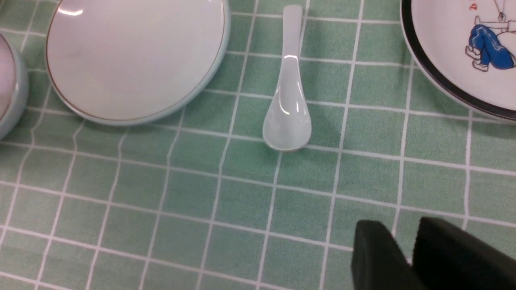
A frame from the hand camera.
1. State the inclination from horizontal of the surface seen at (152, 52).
2 deg
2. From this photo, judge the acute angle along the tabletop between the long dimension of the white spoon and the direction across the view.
89 deg
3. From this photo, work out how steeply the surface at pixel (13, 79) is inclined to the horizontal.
1 deg
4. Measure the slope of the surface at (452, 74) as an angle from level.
35 deg
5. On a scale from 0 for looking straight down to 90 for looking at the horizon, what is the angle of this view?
18 deg
